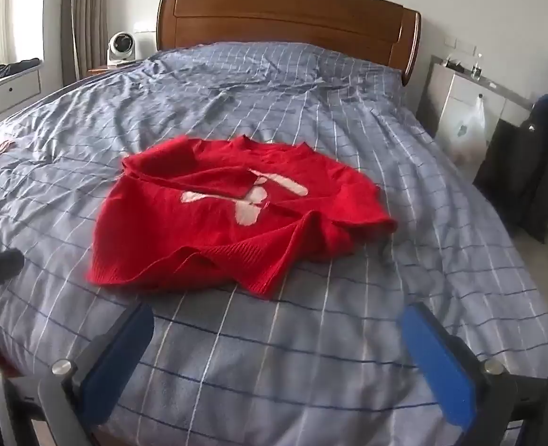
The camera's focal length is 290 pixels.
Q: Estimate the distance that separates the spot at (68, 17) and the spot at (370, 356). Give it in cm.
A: Somewhere around 267.3 cm.
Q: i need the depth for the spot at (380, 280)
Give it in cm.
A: About 32.9 cm from the camera.
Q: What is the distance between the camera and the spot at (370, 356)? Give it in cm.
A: About 24.9 cm from the camera.
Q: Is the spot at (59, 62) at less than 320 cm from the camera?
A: Yes.
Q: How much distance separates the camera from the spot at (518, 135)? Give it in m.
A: Roughly 1.213 m from the viewpoint.
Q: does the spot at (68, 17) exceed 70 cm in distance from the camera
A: Yes.
